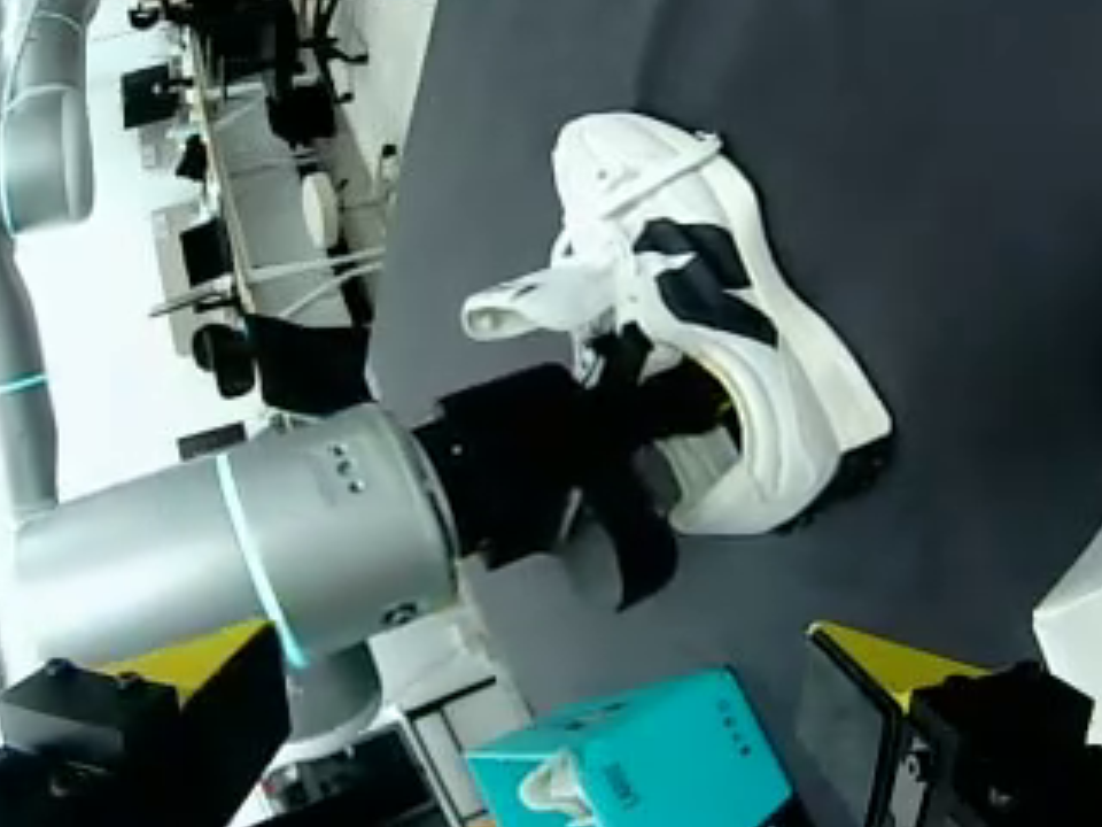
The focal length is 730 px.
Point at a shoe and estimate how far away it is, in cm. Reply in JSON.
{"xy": [662, 249], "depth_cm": 39.0}
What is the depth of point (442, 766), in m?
2.969
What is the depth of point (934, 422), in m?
0.330
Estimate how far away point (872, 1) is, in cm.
29.4
